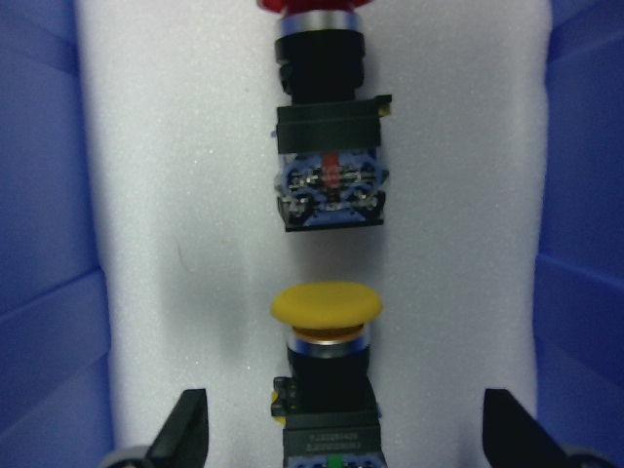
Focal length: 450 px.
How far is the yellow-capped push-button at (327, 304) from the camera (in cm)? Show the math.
True span ~ 3.9 cm
Edge pixels: (271, 308), (380, 302)
Apparent span = sqrt((380 - 271)**2 + (308 - 302)**2) = 109 px
Distance from the camera = focal length * true span / apparent span = 450 * 3.9 / 109 = 16.1 cm
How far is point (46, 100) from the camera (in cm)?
14.5
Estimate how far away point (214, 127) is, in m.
0.168
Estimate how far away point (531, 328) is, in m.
0.179
